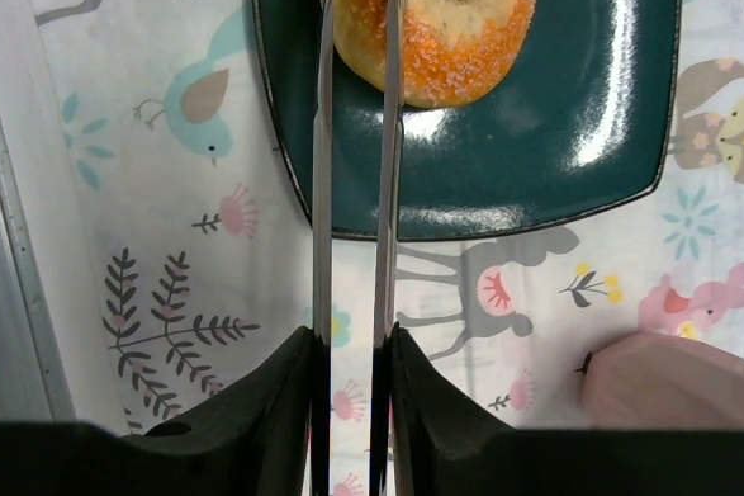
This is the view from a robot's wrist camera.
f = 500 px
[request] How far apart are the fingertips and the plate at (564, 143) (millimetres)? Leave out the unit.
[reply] 145
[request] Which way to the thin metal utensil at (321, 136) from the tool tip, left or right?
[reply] left
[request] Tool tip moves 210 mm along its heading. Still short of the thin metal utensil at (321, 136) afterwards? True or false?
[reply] false
